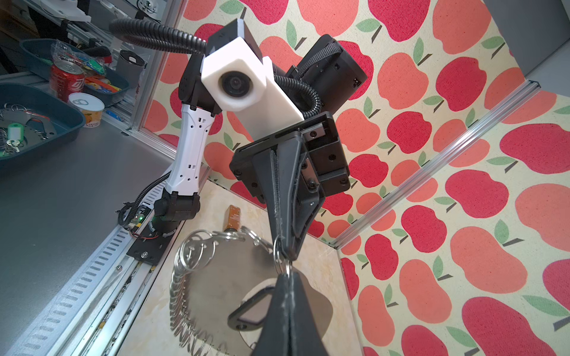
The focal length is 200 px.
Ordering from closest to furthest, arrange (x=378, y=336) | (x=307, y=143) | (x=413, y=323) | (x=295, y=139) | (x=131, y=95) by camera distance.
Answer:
(x=295, y=139)
(x=307, y=143)
(x=413, y=323)
(x=378, y=336)
(x=131, y=95)

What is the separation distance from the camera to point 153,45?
0.159 meters

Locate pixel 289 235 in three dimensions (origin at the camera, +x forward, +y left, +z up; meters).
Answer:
(0.127, -0.001, -0.039)

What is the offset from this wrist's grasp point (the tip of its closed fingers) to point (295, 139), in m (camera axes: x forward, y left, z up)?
(0.066, -0.007, 0.073)

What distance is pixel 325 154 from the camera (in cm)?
17.9

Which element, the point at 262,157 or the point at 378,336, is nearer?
the point at 262,157

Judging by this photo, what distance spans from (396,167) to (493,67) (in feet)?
1.396

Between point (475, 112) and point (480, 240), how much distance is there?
17.10 inches

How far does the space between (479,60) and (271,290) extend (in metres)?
0.907

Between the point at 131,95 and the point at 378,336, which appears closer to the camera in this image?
the point at 378,336

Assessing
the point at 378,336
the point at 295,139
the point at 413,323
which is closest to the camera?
the point at 295,139

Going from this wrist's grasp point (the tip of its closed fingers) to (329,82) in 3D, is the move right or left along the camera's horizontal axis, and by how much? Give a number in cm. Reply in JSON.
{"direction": "right", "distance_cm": 4.5}

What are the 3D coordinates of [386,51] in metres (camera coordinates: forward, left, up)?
(0.630, -0.312, 0.350)

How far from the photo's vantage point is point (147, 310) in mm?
416

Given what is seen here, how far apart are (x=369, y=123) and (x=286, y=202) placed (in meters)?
0.709

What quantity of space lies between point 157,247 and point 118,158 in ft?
0.986

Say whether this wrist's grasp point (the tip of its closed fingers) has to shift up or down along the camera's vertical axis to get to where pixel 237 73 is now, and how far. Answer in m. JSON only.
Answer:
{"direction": "up", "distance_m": 0.106}

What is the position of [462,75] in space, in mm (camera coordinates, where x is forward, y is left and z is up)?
(672, -587, 299)

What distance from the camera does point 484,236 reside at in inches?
24.25

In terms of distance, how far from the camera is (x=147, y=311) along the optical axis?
41.4 centimetres

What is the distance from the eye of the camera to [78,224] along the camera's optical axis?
1.442 ft

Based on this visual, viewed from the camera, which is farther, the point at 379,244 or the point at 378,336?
the point at 379,244

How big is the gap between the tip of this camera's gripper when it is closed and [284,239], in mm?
32

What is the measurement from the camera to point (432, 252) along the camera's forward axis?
70.5cm

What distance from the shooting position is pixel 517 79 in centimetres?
68.3

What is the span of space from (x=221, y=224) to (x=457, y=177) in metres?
0.886

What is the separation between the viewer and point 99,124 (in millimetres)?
632
